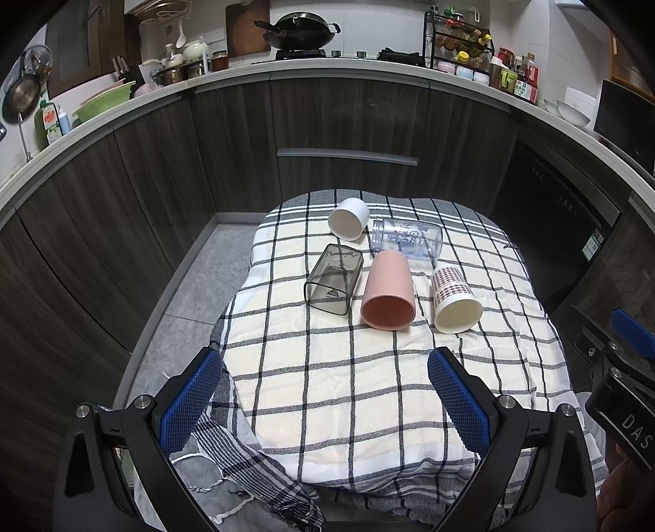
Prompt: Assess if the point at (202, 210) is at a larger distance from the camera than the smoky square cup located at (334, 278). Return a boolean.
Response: True

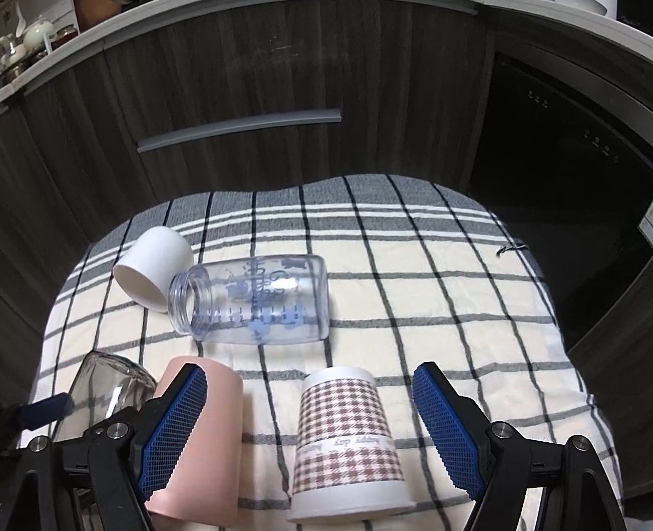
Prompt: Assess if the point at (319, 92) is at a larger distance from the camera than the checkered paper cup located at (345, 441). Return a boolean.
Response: True

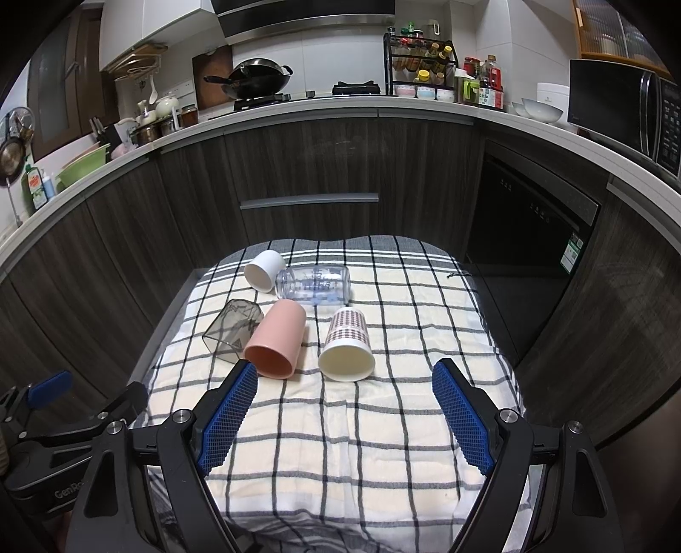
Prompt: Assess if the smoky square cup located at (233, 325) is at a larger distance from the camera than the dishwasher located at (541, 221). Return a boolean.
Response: False

